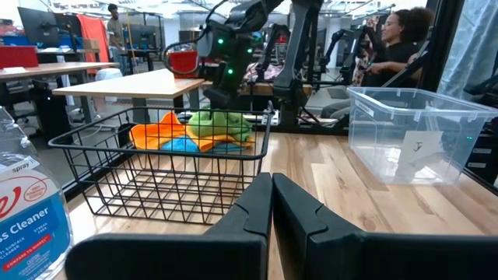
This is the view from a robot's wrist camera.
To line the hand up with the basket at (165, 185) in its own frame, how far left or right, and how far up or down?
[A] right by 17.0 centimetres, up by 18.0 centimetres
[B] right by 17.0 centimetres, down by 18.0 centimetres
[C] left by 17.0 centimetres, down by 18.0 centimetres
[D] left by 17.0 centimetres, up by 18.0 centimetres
C
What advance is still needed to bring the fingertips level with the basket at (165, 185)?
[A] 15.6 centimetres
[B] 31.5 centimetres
B
